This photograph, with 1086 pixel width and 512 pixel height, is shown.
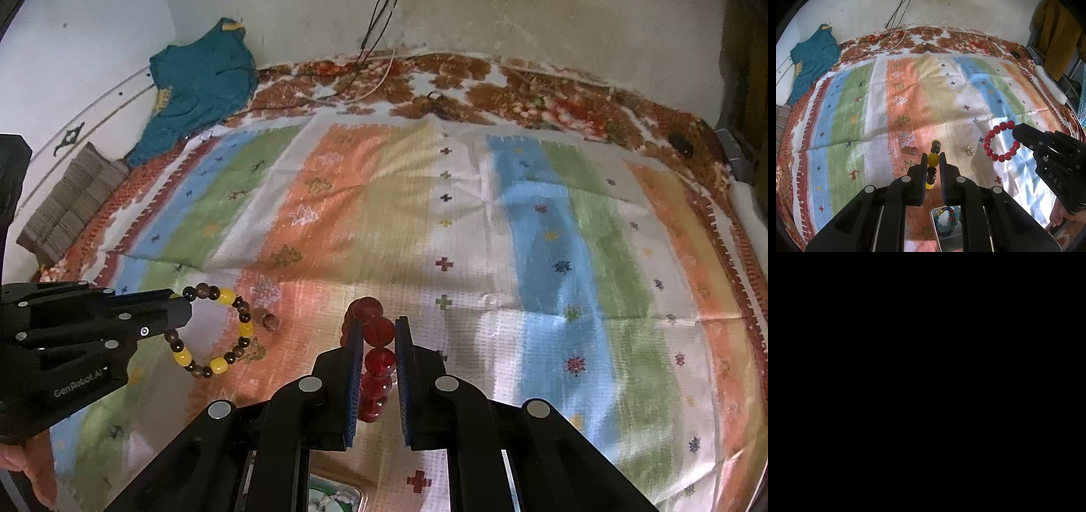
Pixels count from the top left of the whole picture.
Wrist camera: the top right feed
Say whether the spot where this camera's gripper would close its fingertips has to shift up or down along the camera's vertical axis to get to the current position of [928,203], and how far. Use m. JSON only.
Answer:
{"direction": "down", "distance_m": 0.122}

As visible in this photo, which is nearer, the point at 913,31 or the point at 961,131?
the point at 961,131

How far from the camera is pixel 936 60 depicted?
458 mm

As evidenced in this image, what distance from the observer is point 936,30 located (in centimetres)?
61.1

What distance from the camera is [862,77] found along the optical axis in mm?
381

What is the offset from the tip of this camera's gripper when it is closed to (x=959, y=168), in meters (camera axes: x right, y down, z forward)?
(0.061, 0.059, 0.128)

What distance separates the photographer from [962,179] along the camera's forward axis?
0.251 feet

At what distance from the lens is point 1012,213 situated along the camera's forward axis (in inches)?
1.64

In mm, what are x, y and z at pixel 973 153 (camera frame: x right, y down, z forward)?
(101, 63, 279)

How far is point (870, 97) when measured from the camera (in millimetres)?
333

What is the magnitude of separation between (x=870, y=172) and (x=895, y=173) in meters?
0.060

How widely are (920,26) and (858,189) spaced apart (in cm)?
93.7

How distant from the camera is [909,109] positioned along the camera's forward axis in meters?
0.327

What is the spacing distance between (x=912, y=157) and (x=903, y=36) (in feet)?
2.384

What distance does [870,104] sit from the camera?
0.319 meters

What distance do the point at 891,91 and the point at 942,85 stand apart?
170 mm

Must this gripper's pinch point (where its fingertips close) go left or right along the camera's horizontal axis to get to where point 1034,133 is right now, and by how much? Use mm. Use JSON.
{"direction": "right", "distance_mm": 130}

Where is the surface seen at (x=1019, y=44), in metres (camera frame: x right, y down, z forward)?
(0.791, -0.760, 0.671)

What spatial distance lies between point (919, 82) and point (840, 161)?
1.130 feet

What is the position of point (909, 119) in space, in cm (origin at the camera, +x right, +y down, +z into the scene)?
(-6.1, -2.2, 31.2)

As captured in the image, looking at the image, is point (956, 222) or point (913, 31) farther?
point (913, 31)

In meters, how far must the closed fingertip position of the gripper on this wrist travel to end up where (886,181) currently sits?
0.154

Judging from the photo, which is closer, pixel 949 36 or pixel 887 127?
pixel 887 127

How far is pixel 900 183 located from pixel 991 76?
1.869 feet

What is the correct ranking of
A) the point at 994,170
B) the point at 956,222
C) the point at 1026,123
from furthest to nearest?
1. the point at 1026,123
2. the point at 994,170
3. the point at 956,222

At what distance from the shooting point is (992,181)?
0.237m

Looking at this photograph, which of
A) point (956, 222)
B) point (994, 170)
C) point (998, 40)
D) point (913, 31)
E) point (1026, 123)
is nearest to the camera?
point (956, 222)
